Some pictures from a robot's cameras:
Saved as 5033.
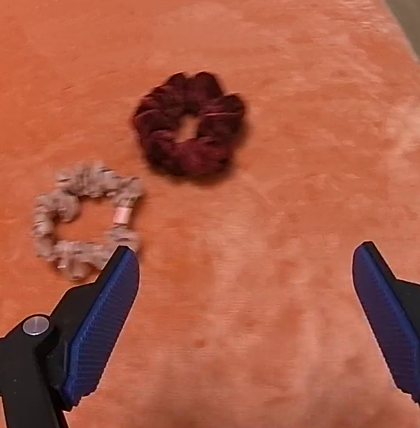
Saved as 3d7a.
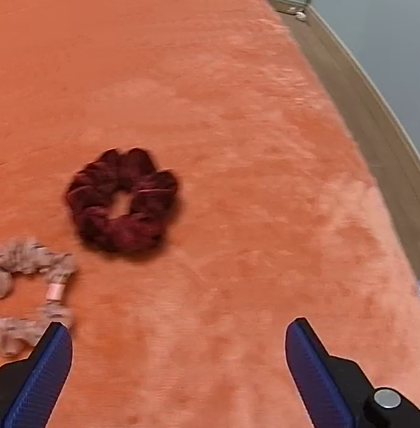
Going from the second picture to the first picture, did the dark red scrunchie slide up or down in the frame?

Up

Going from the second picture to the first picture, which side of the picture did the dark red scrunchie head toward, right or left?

Right

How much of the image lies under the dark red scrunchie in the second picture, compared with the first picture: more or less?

Less

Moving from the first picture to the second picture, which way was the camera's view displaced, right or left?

Right

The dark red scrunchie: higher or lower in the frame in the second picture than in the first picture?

Lower

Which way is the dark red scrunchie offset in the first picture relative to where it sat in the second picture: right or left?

Right

